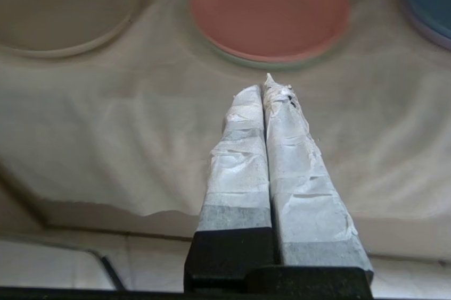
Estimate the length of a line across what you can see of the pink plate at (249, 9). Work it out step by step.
Actual size: about 18.7 cm
Endpoints: (191, 9), (347, 9)
Size in the image = 347 - 191 = 156 px
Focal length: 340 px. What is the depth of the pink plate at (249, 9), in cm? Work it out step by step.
Distance from the camera = focal length * actual size / size in the image = 340 * 18.7 / 156 = 40.8 cm
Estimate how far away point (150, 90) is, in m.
0.39
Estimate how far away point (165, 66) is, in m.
0.40
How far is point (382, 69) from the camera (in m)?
0.39
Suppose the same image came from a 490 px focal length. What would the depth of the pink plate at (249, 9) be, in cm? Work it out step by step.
Distance from the camera = focal length * actual size / size in the image = 490 * 18.7 / 156 = 58.7 cm
